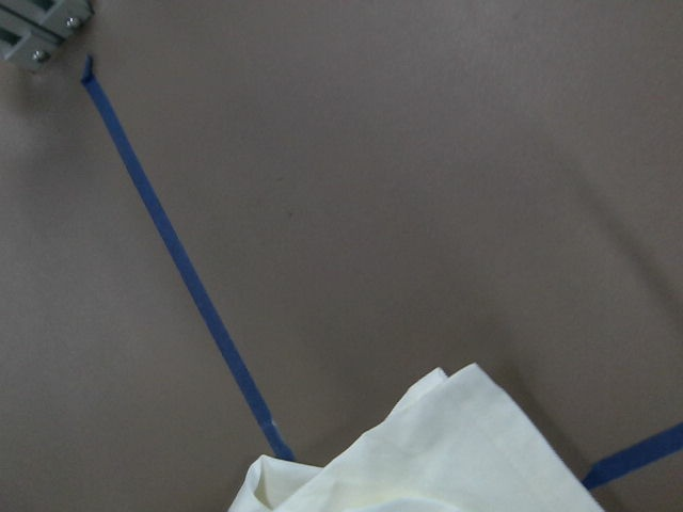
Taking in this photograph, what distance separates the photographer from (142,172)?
0.312 m

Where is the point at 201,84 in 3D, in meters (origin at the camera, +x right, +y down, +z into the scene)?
(-0.086, -0.103, 0.300)

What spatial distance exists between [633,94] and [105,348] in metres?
0.328

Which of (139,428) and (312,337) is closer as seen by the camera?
(312,337)

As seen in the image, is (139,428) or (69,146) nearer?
(139,428)

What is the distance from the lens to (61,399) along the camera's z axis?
325mm

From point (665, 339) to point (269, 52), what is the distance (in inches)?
9.90

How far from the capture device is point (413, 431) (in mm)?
246

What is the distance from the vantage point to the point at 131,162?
315 mm

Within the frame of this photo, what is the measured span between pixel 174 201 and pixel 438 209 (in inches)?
6.34

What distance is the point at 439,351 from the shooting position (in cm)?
25.0

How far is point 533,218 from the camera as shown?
23.8 cm

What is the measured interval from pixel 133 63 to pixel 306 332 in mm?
207

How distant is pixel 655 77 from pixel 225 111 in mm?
224

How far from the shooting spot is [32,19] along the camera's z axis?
0.306 m

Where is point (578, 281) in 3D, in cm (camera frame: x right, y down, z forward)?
(11.0, 1.2, 23.1)

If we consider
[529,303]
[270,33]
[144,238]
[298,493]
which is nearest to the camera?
[529,303]

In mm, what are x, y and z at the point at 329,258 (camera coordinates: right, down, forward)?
(-7, 2, 271)

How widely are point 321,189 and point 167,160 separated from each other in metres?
0.105

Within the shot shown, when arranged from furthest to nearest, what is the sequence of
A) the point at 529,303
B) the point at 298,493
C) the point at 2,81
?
the point at 2,81 > the point at 298,493 > the point at 529,303

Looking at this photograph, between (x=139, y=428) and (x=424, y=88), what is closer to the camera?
(x=424, y=88)

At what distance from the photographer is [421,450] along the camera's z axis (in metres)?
0.244

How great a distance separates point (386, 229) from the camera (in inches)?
10.27
